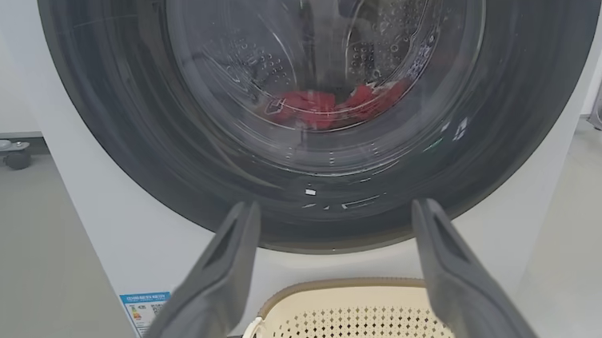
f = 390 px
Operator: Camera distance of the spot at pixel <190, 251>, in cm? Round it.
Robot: Roughly 46 cm from the viewpoint.
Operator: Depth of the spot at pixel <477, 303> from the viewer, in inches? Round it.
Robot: The camera is 3 in from the spot at pixel <477, 303>.
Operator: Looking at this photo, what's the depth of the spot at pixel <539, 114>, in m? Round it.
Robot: Roughly 0.34 m.
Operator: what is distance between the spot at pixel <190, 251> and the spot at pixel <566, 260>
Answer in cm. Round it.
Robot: ~64 cm
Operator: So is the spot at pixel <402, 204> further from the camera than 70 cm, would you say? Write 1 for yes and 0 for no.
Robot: 0
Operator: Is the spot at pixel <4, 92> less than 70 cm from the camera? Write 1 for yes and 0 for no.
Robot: 0
